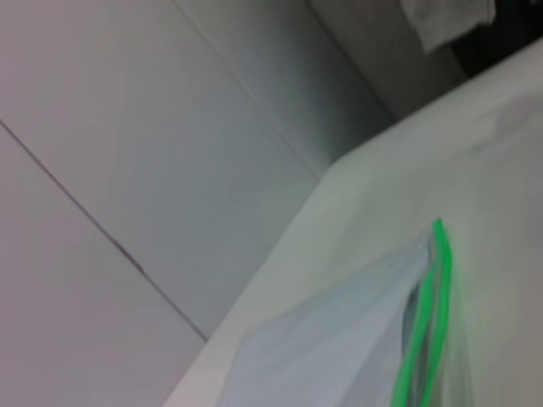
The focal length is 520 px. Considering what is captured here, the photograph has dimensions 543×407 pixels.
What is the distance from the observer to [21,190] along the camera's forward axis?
21.58 inches

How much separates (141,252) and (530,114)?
0.460 m

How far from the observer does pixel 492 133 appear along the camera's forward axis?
57.5 cm

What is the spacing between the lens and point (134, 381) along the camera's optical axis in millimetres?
553

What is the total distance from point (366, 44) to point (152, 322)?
2.813 ft

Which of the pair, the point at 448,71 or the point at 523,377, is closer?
the point at 523,377

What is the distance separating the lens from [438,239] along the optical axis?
45.7 centimetres

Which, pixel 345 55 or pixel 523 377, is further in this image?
pixel 345 55

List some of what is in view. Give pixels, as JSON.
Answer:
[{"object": "green zipper", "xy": [428, 315]}, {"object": "bag", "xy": [339, 348]}]

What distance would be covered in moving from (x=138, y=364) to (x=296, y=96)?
59.4 centimetres

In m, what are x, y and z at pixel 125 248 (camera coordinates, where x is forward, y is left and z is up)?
(0.602, 0.163, -0.050)

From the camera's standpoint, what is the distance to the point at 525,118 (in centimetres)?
55.3

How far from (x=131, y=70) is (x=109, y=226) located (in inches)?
9.46

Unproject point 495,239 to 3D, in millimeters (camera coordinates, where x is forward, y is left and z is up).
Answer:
(406, -178, -26)

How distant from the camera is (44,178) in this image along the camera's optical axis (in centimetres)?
57.0

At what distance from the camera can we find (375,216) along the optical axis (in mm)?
603

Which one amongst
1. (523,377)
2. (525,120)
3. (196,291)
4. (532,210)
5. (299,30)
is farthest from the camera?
(299,30)

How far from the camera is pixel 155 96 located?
2.386ft
